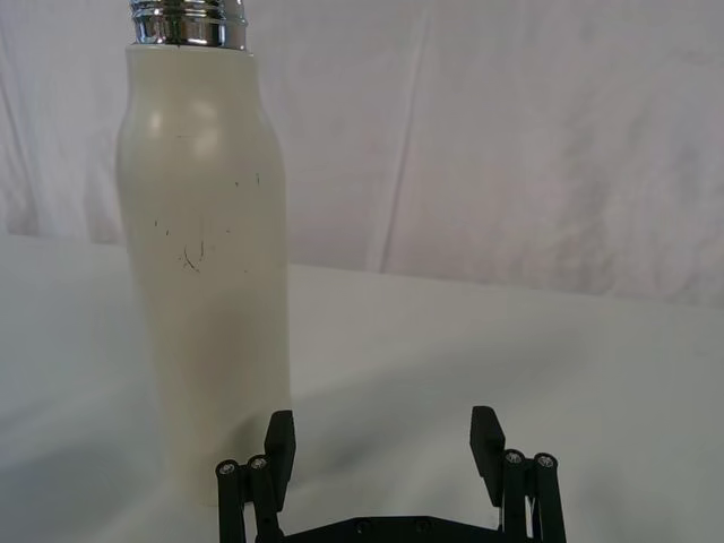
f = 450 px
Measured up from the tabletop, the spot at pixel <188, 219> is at 14.6 centimeters.
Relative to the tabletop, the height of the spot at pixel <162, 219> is 14.6 centimeters.
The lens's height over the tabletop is 18.8 centimeters.
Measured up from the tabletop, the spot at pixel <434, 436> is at 0.0 centimeters.
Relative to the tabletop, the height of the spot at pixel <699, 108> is 19.5 centimeters.
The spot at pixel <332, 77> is 21.0 centimeters above the tabletop.
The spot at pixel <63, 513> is 0.0 centimeters above the tabletop.
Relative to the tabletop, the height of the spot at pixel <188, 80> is 19.2 centimeters.
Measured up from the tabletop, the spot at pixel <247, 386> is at 7.1 centimeters.
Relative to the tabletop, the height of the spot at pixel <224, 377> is 7.8 centimeters.
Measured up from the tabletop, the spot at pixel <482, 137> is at 15.5 centimeters.
